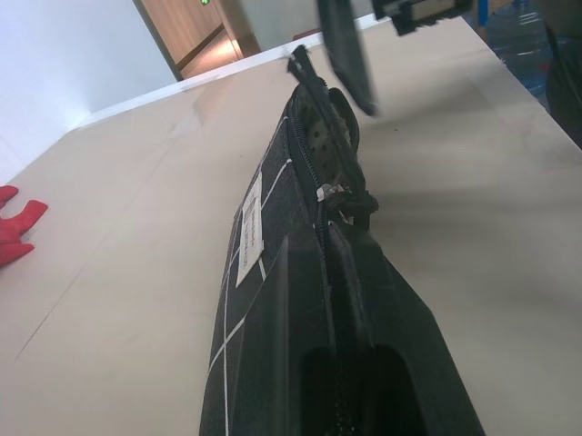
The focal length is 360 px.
Estimate depth: point (108, 228). (Unit: centimetres) Leave out the unit. 38.3
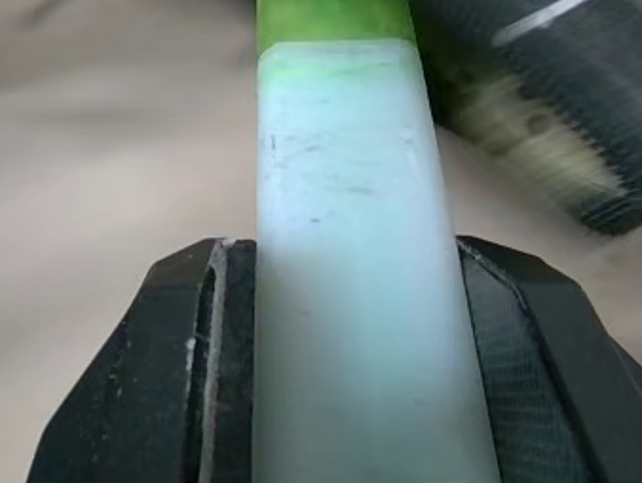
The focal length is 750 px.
Estimate depth: the highlighter @ (354, 301). (Unit: centimetres) Leave out the unit. 8.3
